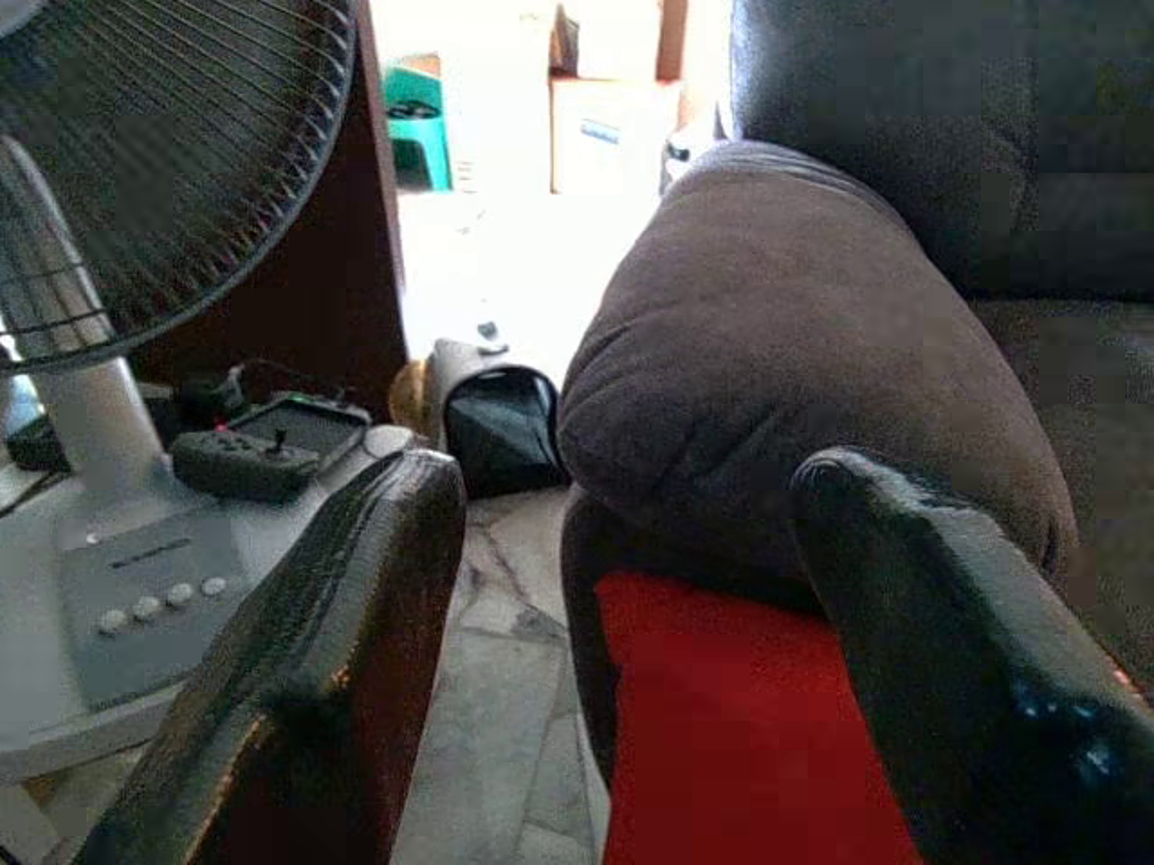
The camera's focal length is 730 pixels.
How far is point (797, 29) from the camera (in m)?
0.729
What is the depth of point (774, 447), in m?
0.323
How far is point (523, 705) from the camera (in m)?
0.843
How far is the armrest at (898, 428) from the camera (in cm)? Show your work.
Physical size ≈ 26.3 cm
Endpoints: (609, 288), (1071, 512)
Size in pixels = sqrt((1071 - 609)^2 + (512 - 288)^2) = 513 px
Depth = focal length * physical size / size in pixels = 730 * 26.3 / 513 = 37.4 cm
